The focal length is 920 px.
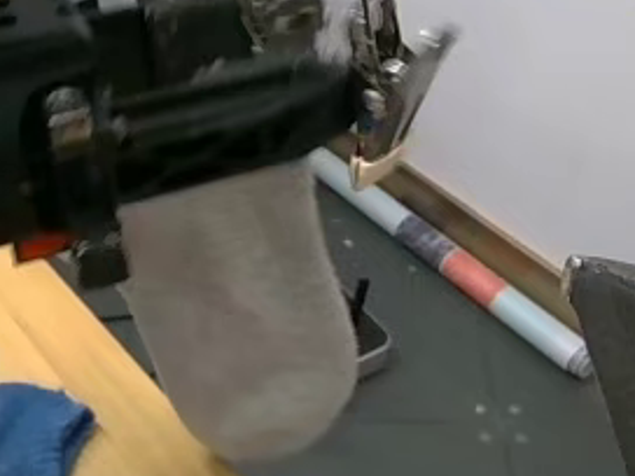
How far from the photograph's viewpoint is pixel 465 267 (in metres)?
1.322

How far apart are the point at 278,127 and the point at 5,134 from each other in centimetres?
6.1

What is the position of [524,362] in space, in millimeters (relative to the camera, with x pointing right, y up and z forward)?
(262, -161, 1238)

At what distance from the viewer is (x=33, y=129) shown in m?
0.184

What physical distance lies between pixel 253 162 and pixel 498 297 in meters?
1.117

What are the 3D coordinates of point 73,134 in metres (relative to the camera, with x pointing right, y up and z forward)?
(-0.050, 0.021, 0.181)

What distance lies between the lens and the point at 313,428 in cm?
31.4

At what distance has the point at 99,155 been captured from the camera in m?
0.185

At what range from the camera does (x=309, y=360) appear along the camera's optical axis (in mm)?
293

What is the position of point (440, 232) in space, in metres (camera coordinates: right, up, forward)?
(0.173, 0.010, 1.370)

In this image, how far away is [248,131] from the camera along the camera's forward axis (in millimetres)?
202

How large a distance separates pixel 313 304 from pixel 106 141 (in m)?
0.109

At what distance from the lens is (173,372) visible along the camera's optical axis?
29.4 centimetres

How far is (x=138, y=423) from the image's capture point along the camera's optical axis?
14.87 inches

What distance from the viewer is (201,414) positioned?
1.007 feet
